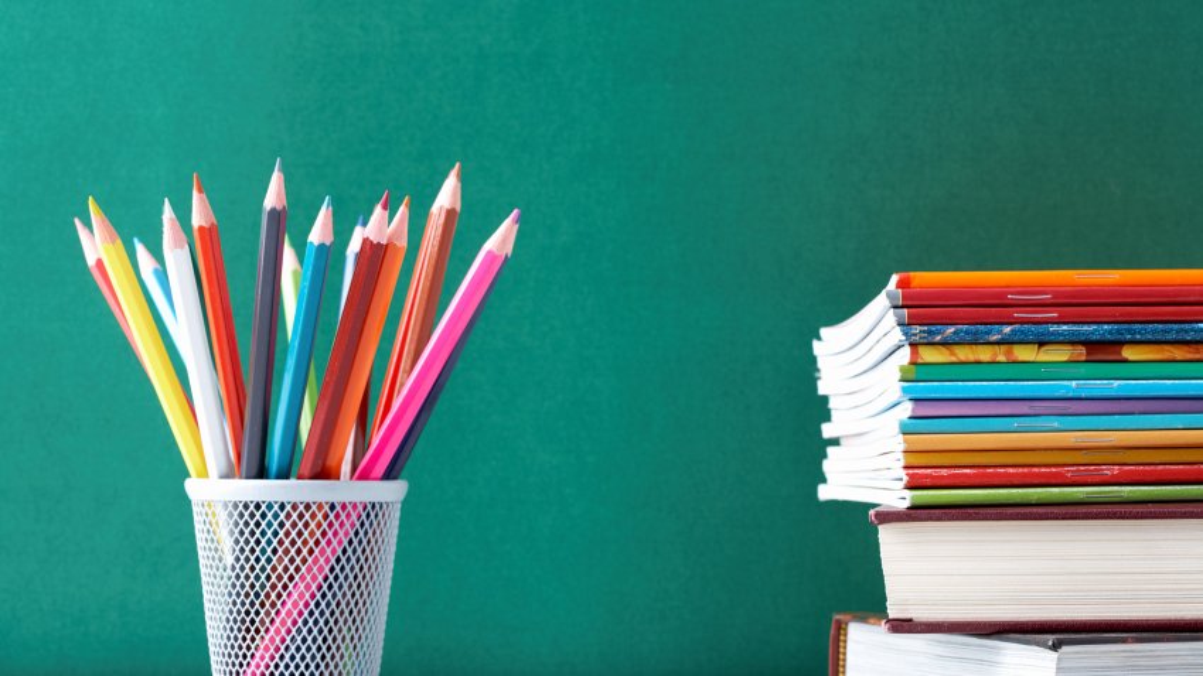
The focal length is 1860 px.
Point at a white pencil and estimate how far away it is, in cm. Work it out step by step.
Pixel: (194, 347)
Edges: (166, 200), (222, 477)
Size in pixels = sqrt((222 - 166)**2 + (477 - 200)**2) = 283 px
True size ~ 8.2 cm
Distance = focal length * true size / size in pixels = 1860 * 8.2 / 283 = 53.9 cm
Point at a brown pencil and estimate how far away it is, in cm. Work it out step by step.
Pixel: (346, 352)
Edges: (312, 477), (385, 191)
Size in pixels = sqrt((385 - 312)**2 + (477 - 191)**2) = 295 px
True size ~ 8.5 cm
Distance = focal length * true size / size in pixels = 1860 * 8.5 / 295 = 53.6 cm
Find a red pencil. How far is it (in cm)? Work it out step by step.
Pixel: (218, 316)
Edges: (196, 174), (238, 465)
Size in pixels = sqrt((238 - 196)**2 + (465 - 174)**2) = 294 px
True size ~ 8.7 cm
Distance = focal length * true size / size in pixels = 1860 * 8.7 / 294 = 55.0 cm
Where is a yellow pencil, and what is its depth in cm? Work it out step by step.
Pixel: (150, 344)
Edges: (91, 200), (204, 477)
Size in pixels = sqrt((204 - 91)**2 + (477 - 200)**2) = 299 px
True size ~ 8.8 cm
Distance = focal length * true size / size in pixels = 1860 * 8.8 / 299 = 54.7 cm
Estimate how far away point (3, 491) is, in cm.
69.6
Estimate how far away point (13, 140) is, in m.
0.707
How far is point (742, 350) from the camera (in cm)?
72.3
